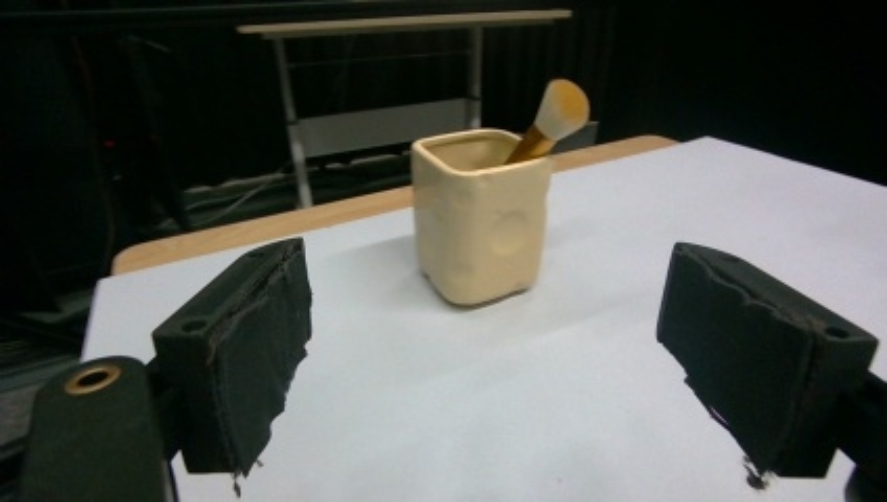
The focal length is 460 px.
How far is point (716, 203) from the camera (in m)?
0.50
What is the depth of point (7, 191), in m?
1.13
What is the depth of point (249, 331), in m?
0.07
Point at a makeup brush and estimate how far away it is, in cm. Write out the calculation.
Position in the image: (561, 116)
Edge pixels: (539, 155), (577, 85)
Size in the image = sqrt((577 - 539)**2 + (155 - 85)**2) = 80 px
True size ~ 5.0 cm
Distance = focal length * true size / size in the image = 460 * 5.0 / 80 = 28.8 cm
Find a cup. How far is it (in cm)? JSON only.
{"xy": [478, 195], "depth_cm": 29.1}
